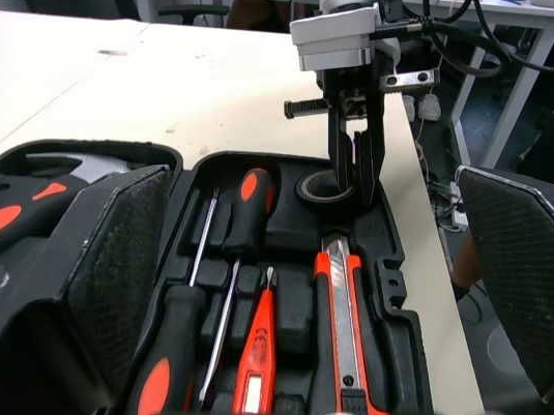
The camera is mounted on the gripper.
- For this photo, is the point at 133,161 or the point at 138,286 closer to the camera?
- the point at 138,286
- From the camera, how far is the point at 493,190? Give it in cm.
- 8.3 cm
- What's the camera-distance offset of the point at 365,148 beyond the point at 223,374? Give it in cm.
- 7.7 cm
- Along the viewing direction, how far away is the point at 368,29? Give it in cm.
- 22.8 cm
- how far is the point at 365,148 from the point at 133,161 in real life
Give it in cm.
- 17.2 cm
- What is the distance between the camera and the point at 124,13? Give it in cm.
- 104.9 cm
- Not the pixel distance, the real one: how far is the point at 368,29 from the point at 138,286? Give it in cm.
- 20.5 cm
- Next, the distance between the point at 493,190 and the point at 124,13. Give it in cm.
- 116.7 cm
